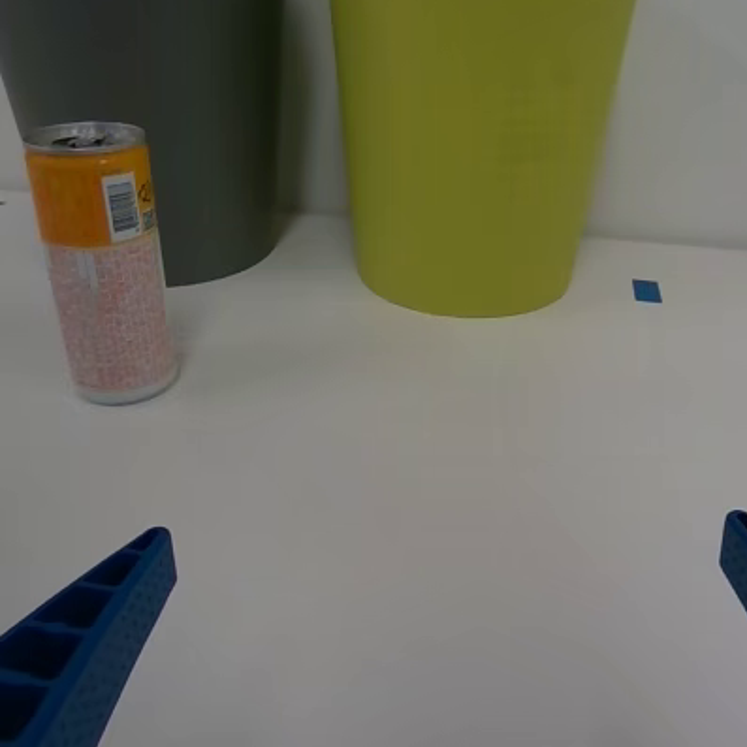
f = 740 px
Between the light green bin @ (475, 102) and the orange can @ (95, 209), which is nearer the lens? The nearer one is the orange can.
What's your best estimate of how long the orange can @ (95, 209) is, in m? It measures roughly 0.139 m.
